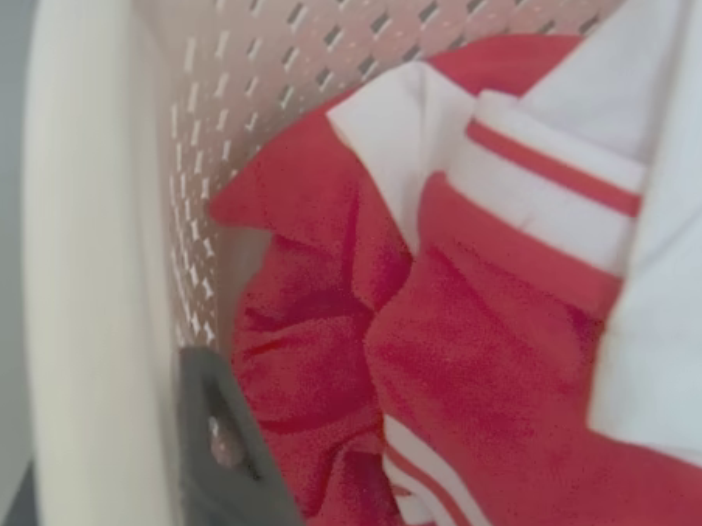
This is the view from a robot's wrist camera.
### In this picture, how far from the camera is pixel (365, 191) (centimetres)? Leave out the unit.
17.6

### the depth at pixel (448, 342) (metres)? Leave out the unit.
0.158

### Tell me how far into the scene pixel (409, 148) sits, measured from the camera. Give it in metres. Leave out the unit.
0.176

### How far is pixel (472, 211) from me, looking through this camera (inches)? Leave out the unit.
6.0

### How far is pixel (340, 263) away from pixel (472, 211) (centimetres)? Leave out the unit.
4.0

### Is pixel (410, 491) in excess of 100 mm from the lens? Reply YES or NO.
YES

